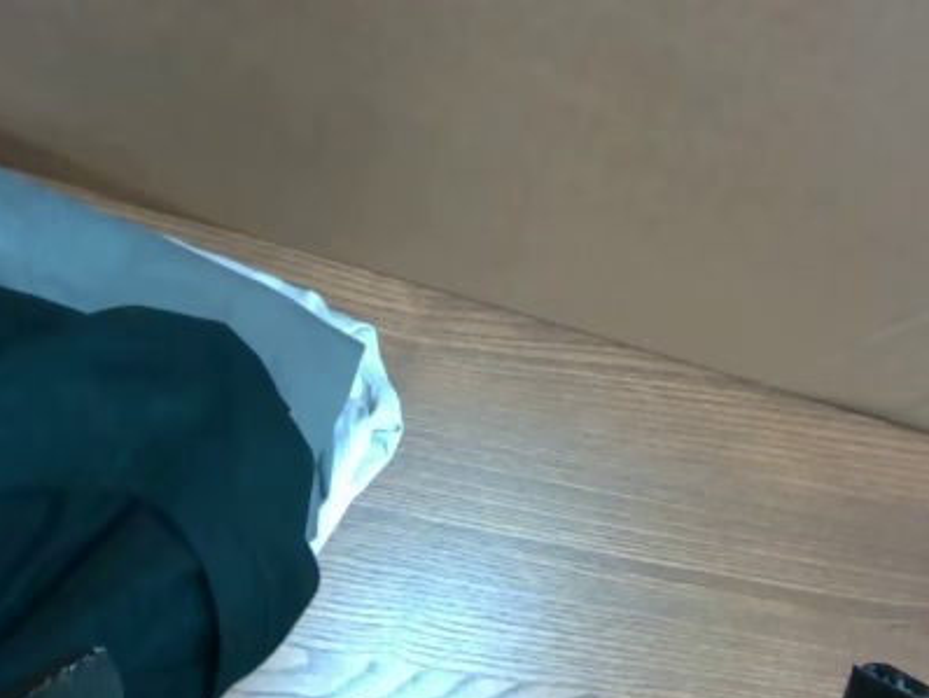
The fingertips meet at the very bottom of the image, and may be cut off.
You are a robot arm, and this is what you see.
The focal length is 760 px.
Along the camera's viewing axis, the black cloth at pixel [22, 475] is 0.286 m out.
For alignment with the black cloth at pixel [22, 475], the direction of travel is left.
